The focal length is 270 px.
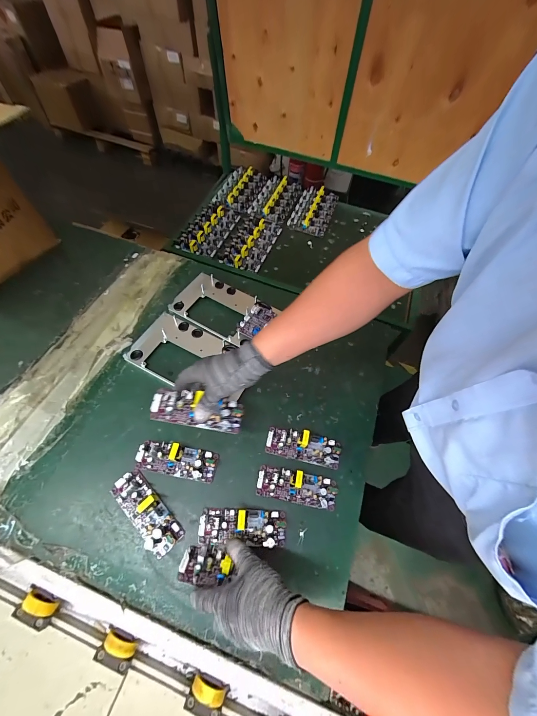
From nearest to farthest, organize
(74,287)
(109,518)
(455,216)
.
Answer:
(455,216)
(109,518)
(74,287)

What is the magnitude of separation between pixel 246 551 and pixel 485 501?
30.5cm

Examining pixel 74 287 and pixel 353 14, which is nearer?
pixel 74 287

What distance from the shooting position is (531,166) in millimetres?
197

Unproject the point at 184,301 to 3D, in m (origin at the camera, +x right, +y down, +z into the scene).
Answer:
(-0.209, -0.141, 0.681)

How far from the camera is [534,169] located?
19.5 centimetres

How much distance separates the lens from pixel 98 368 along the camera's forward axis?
58.7cm

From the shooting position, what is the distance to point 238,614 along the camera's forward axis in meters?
0.34

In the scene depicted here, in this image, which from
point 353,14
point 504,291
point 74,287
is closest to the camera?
point 504,291

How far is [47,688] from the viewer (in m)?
0.41

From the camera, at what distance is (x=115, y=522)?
0.46m

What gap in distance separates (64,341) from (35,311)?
122mm

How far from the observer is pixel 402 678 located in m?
0.24

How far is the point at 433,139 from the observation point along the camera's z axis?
0.86 metres

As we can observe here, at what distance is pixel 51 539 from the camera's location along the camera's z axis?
442 millimetres

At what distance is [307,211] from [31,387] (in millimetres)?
1031

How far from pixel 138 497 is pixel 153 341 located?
1.041ft

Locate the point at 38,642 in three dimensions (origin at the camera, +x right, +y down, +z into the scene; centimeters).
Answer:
(-37.1, 45.8, 43.9)

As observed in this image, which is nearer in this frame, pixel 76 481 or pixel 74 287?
pixel 76 481

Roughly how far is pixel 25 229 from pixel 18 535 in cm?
66.8

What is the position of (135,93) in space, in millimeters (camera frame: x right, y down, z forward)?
(-989, -1966, 2021)

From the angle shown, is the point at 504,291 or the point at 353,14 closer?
the point at 504,291

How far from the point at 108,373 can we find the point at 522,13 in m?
1.24
